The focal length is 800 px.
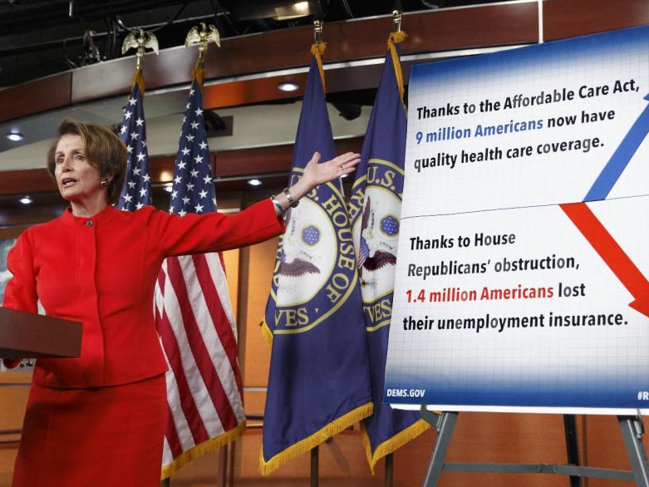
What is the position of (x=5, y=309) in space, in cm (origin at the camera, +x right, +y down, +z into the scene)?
(-62, 13, 157)

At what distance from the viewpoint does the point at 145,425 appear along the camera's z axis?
6.90ft

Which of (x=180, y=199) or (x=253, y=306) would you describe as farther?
(x=253, y=306)

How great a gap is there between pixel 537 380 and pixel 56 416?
1.22 m

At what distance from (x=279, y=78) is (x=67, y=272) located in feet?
5.80

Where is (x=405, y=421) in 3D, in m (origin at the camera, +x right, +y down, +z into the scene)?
(0.30, 0.66, 2.96)

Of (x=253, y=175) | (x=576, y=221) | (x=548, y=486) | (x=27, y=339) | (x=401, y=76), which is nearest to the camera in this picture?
(x=27, y=339)

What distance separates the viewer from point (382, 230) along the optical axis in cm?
306

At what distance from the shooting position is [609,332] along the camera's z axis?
1957 mm

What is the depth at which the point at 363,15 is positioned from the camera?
14.4ft

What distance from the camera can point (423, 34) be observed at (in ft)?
10.9

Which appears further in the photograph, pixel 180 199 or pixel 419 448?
pixel 419 448

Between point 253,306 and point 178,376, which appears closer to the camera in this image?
point 178,376

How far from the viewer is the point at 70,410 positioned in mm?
2024

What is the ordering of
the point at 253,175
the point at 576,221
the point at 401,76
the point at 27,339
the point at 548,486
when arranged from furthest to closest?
the point at 253,175
the point at 548,486
the point at 401,76
the point at 576,221
the point at 27,339

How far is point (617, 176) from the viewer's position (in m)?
2.06

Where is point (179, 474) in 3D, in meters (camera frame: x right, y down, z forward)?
(-0.87, 1.39, 4.80)

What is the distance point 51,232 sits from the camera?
2165 mm

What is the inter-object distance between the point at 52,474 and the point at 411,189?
1248mm

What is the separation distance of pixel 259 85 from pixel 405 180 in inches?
57.9

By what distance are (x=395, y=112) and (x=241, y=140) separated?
2.32 m

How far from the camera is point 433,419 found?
2.16 metres

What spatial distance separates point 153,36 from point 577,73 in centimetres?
222
